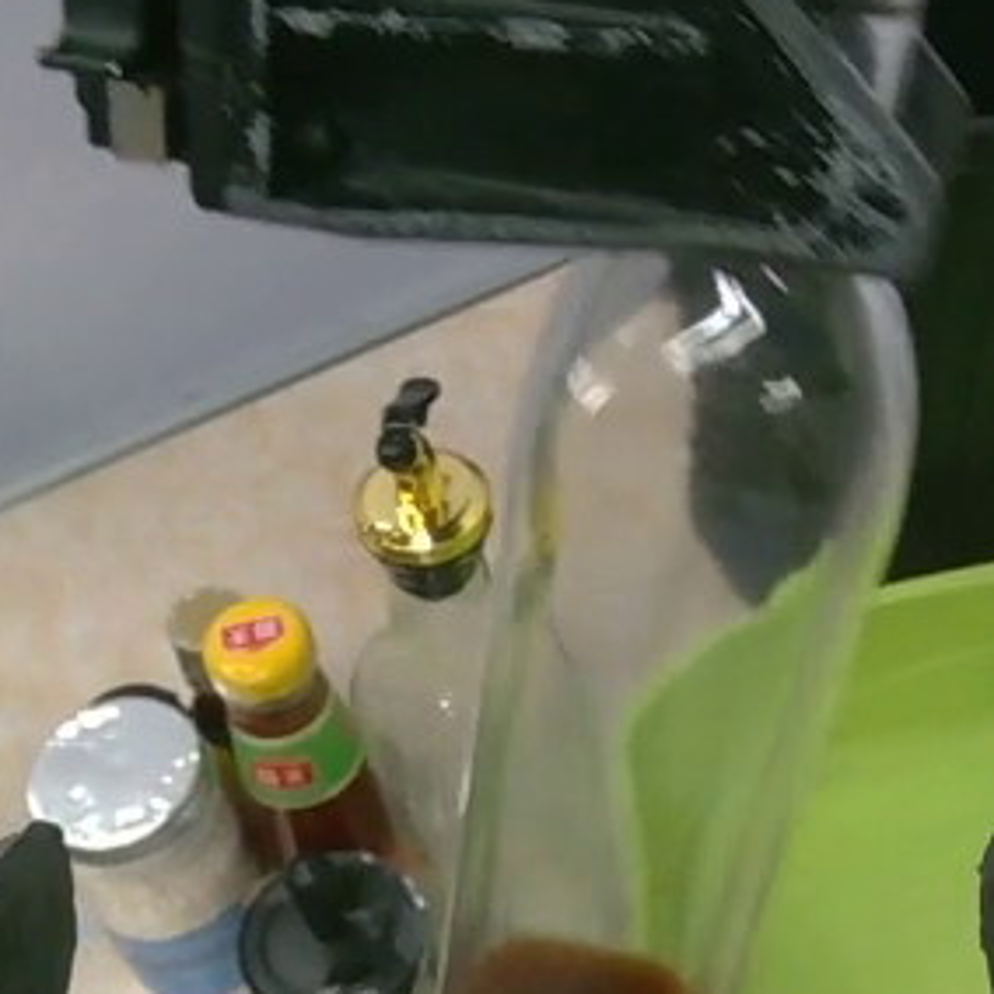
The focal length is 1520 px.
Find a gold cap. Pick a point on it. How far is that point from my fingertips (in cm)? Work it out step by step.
Where the fingertips would meet: at (524, 870), depth ~ 14.9 cm
Gold cap: at (425, 495), depth ~ 38.2 cm
Ahead = object depth - fingertip depth = 38.2 - 14.9 = 23.3 cm
Right of the fingertips ~ -3.1 cm
Down from the fingertips ~ -6.2 cm
Straight-line distance = sqrt(ahead**2 + right**2 + down**2) = sqrt(23.3**2 + (-3.1)**2 + (-6.2)**2) = 24.3 cm
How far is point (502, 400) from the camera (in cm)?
77.9
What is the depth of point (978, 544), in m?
0.636
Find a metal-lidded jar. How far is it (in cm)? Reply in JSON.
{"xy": [124, 789], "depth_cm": 47.3}
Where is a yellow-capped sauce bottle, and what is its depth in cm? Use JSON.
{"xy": [299, 754], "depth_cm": 47.6}
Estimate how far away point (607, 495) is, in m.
0.200
